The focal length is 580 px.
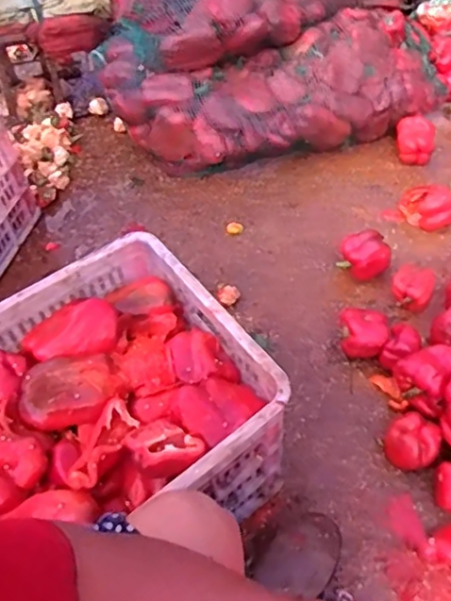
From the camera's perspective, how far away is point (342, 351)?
1.090 m

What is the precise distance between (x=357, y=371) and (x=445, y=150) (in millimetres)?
695

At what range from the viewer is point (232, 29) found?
1264 millimetres

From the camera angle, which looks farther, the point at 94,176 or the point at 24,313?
the point at 94,176

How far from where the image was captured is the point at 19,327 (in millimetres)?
837

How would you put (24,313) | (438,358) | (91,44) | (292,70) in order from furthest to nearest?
(91,44) > (292,70) > (438,358) > (24,313)

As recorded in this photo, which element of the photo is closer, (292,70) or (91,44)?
(292,70)

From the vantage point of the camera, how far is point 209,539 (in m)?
0.472

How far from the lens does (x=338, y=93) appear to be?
1268 mm

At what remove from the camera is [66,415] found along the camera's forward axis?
0.762 m

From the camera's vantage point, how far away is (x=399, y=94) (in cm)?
135.2

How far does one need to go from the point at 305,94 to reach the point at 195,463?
90.5 cm

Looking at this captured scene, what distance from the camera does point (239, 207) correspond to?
1.338 meters

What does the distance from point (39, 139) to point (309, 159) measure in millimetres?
693

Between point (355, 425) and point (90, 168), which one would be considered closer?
point (355, 425)

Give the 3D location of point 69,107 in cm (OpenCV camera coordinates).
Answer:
(-43.1, -53.2, 156.0)

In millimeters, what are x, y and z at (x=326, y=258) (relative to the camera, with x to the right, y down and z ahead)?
(214, -90, 1228)

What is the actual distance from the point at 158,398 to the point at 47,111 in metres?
1.153

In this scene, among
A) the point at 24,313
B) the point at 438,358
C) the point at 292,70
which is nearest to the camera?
the point at 24,313

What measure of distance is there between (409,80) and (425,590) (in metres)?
1.066

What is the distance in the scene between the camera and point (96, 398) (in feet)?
2.534

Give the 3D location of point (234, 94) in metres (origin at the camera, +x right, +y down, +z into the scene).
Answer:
(0.021, -0.471, 1.299)

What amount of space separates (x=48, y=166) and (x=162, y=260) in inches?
28.49
